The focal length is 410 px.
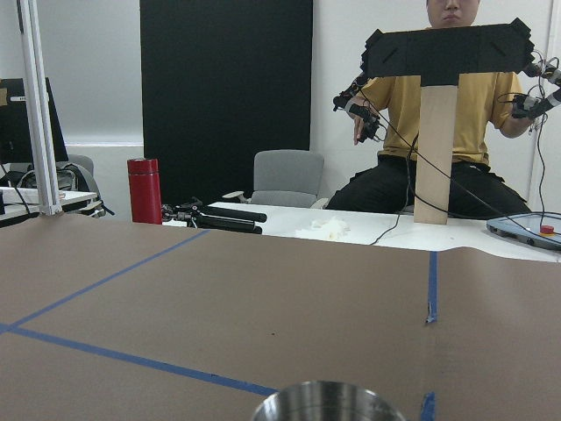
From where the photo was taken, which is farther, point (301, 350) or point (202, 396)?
point (301, 350)

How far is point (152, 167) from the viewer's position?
2.862 feet

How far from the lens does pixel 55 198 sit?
0.879 meters

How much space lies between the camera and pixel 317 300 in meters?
0.472

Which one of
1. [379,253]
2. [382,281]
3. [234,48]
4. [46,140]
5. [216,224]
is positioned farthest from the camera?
[234,48]

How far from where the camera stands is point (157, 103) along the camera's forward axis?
2.743 m

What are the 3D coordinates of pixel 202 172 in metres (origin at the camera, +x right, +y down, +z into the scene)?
(-0.524, -0.271, 2.736)

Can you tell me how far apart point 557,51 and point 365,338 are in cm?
235.0

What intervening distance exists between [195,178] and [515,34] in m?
2.105

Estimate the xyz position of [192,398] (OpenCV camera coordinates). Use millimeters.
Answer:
(-67, 141, 308)

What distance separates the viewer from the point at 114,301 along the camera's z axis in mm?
474

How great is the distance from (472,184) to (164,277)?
4.051 ft

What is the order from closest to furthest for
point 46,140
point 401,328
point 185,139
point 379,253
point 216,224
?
point 401,328 < point 379,253 < point 46,140 < point 216,224 < point 185,139

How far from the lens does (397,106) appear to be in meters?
1.613

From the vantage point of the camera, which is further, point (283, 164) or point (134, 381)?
point (283, 164)

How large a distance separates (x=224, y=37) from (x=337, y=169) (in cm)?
107.5

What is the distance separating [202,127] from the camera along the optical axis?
267.6 centimetres

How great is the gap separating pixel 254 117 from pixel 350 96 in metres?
1.210

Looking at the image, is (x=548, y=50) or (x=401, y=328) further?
(x=548, y=50)

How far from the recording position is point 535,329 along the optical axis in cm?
40.2

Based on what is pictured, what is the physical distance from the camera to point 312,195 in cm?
237.1

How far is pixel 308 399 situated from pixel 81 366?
0.289 metres

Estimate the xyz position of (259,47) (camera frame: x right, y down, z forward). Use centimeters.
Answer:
(-12.8, -99.8, 246.5)
